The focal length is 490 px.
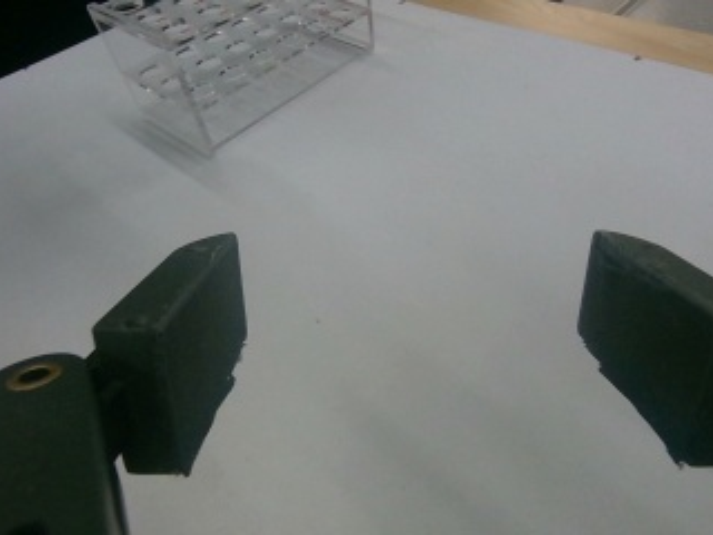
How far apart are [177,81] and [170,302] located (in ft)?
0.769

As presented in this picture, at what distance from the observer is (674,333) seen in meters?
0.074

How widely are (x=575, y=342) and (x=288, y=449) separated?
12.0 cm

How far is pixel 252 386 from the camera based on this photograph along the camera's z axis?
0.646 ft

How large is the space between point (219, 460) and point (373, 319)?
81mm

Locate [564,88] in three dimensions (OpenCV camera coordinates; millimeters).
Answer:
(134, -116, 305)

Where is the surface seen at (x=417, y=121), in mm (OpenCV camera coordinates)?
(38, -90, 299)

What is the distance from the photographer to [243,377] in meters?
0.200

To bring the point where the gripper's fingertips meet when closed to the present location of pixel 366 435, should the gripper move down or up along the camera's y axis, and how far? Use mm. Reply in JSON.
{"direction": "down", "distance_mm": 55}

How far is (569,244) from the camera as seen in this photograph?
0.224 meters

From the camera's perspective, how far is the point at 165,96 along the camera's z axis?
0.291m

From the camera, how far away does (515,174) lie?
25.8 centimetres

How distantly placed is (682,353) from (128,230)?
26.1cm

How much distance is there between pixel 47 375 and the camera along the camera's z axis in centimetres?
6.9

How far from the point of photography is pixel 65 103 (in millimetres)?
362

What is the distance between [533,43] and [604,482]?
30.3 cm

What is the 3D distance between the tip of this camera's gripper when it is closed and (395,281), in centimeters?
11.0

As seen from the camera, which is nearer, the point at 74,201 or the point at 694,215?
the point at 694,215

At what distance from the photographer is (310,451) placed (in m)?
0.177

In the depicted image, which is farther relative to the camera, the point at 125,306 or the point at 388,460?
the point at 388,460

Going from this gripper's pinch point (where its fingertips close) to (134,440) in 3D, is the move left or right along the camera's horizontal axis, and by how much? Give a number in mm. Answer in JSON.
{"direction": "left", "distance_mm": 47}

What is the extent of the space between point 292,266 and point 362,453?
97 millimetres

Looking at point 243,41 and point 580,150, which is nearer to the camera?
point 580,150

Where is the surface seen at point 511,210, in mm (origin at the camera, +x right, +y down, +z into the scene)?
(79, -29, 242)

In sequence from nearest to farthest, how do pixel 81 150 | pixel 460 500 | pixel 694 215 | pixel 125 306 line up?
pixel 125 306, pixel 460 500, pixel 694 215, pixel 81 150

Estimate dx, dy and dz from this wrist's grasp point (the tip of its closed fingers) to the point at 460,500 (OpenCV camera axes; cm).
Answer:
(2.1, 7.2, 4.9)

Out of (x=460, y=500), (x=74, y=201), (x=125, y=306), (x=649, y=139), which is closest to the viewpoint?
(x=125, y=306)
